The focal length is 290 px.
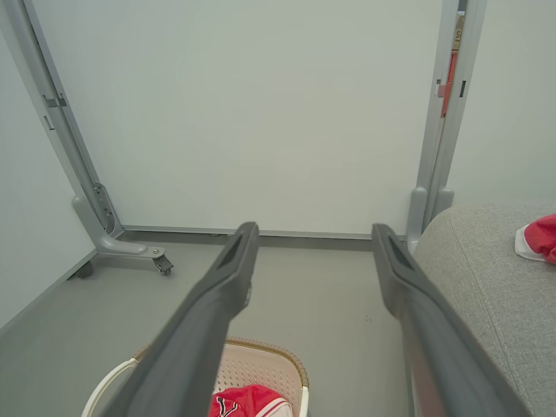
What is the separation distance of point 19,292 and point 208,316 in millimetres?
856

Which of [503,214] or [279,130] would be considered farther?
[279,130]

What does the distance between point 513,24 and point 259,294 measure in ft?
2.74

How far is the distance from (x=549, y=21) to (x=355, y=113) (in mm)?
421

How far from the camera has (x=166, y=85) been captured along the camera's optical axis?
0.73 metres

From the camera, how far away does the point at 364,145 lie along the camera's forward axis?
697 mm

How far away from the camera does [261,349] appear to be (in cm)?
46.7

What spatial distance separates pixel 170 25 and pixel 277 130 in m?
0.34

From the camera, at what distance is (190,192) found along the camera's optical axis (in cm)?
88.0

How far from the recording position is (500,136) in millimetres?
611

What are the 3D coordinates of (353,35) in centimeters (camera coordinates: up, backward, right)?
(37.1, -59.0, 16.1)

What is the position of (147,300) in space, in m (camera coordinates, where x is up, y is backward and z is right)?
(-0.250, -0.801, -0.350)

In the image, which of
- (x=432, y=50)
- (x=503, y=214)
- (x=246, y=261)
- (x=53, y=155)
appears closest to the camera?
(x=246, y=261)

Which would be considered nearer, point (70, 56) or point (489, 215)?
point (489, 215)

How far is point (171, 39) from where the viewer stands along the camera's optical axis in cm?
67.8

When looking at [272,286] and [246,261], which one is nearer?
[246,261]

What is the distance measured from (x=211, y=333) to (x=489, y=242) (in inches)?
15.80

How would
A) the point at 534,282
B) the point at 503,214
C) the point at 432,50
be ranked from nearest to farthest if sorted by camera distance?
the point at 534,282 → the point at 503,214 → the point at 432,50

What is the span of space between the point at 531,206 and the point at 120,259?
108.8cm

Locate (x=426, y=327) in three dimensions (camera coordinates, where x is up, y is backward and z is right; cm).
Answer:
(-2.9, -6.4, 3.6)

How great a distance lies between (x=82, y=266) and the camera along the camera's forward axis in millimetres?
899

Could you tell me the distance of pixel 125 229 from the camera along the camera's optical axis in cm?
101.8

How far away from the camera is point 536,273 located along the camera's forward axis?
0.913 feet
